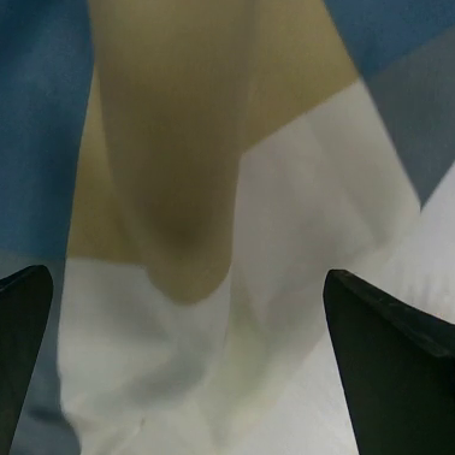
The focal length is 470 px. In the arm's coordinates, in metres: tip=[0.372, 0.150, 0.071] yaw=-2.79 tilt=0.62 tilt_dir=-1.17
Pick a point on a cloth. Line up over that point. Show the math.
Cloth: at (393, 36)
Where the gripper would land: (196, 233)
Offset right in the picture ≈ 0.072 m
Offset up in the picture ≈ 0.077 m
Picture right, in the arm's axes = (cos(yaw), sin(yaw)) = (cos(-2.79), sin(-2.79)) = (-0.939, -0.344)
Picture up, in the arm's axes = (-sin(yaw), cos(yaw)) = (0.344, -0.939)
Move = offset right × picture right + offset up × picture up = 0.072 × (-0.939, -0.344) + 0.077 × (0.344, -0.939) = (-0.041, -0.097) m
Goal = tip + move = (0.372, 0.150) + (-0.041, -0.097) = (0.331, 0.053) m
Distance to move = √((-0.041)² + (-0.097)²) = 0.105 m
Already lined up (within 0.02 m)? 0.105 ≥ 0.02, so no
